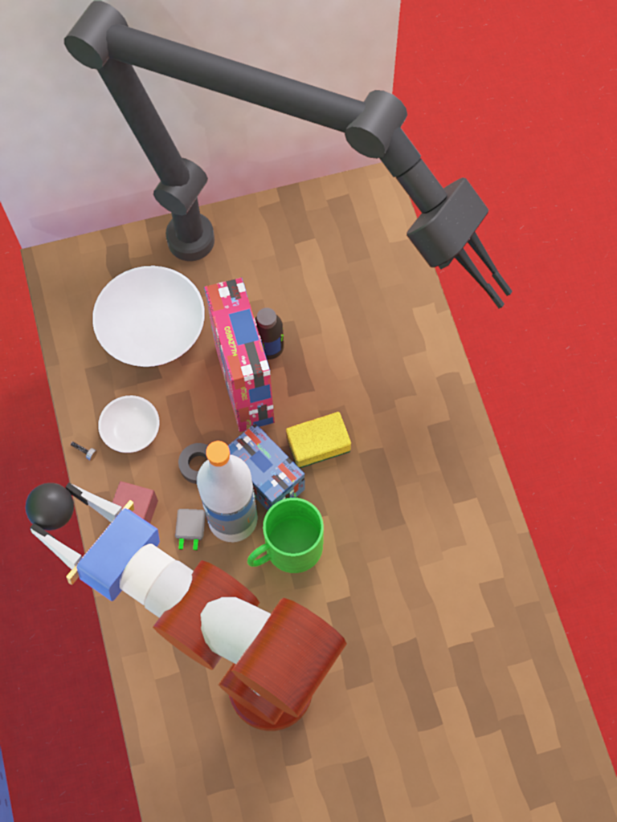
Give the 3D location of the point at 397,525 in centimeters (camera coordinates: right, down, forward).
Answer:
(13.7, 17.6, 186.6)

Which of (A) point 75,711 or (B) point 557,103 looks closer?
(A) point 75,711

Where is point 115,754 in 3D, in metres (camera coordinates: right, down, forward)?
(-0.379, 0.675, 2.378)

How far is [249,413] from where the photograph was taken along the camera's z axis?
1.863 metres

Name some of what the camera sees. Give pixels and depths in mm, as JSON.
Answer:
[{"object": "charger", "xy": [190, 526], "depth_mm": 1854}, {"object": "box", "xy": [240, 353], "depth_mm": 1749}]

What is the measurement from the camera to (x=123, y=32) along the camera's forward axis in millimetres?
1608

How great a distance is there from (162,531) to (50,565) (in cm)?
73.9

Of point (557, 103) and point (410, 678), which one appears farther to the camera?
point (557, 103)

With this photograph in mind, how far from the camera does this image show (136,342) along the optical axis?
6.499ft

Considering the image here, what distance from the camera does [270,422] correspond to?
1.924 metres

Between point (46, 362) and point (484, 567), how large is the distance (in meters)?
0.774

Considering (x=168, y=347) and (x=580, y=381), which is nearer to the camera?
(x=168, y=347)

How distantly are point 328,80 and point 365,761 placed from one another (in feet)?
3.519

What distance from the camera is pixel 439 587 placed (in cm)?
182.9

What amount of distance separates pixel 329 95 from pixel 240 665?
2.446ft

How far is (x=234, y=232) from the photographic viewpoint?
2.061 m

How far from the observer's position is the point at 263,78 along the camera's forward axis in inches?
62.94

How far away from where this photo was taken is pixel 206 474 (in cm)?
166.5
